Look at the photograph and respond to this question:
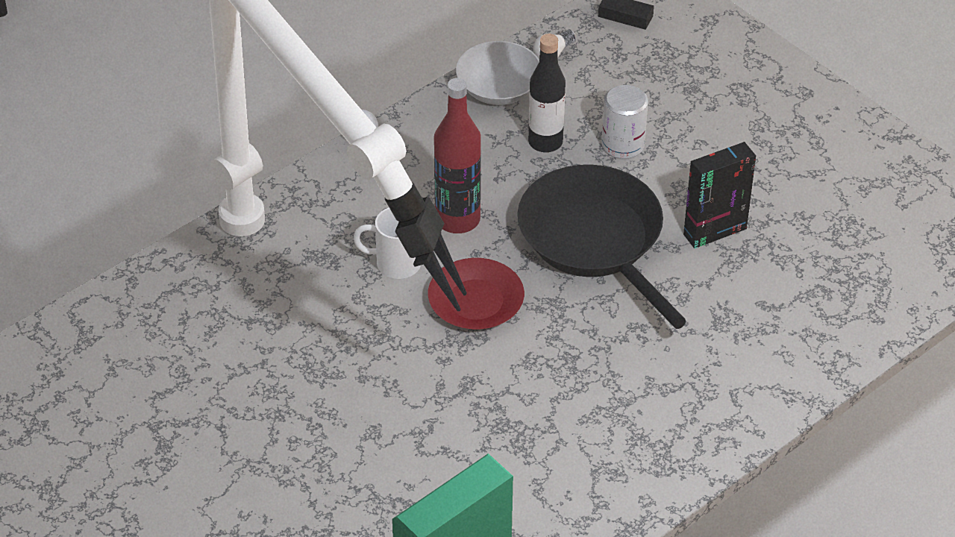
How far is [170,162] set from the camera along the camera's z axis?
4.962 meters

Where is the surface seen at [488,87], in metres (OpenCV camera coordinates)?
(0.019, -0.318, 4.119)

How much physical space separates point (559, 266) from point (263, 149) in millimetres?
1350

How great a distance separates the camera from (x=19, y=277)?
4736 millimetres

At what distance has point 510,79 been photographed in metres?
4.133

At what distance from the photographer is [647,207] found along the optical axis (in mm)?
3891

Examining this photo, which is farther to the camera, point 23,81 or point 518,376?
point 23,81

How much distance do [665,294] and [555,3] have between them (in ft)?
5.441

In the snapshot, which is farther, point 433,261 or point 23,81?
point 23,81

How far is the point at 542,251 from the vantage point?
385.0 cm

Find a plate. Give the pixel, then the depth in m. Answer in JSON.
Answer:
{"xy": [483, 296], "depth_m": 3.782}

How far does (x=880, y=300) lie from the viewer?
3.784 m

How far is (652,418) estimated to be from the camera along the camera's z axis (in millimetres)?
3616

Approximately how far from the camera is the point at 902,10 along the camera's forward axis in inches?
208.83

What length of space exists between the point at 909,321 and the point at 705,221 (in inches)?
14.43

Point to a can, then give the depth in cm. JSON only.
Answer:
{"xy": [624, 121], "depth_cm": 393.6}

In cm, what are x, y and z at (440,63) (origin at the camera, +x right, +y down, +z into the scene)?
(-8.2, -45.3, 517.6)

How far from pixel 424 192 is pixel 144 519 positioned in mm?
796

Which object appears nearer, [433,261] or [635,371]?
[433,261]
